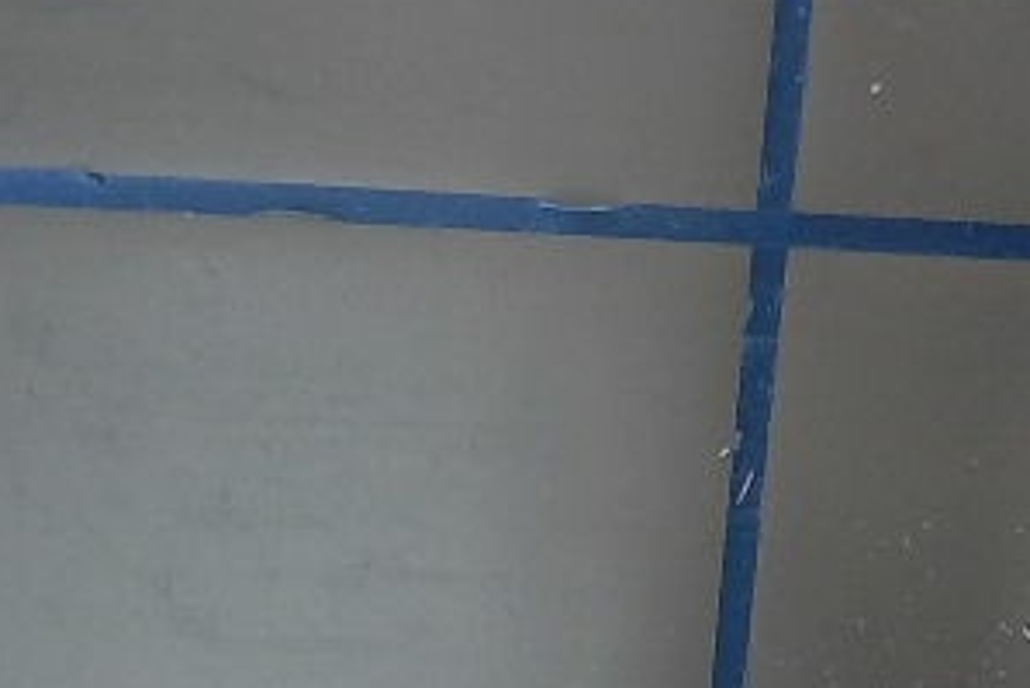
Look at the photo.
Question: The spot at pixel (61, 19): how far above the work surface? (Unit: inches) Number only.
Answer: 0.0

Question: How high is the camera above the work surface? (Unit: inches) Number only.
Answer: 18.0

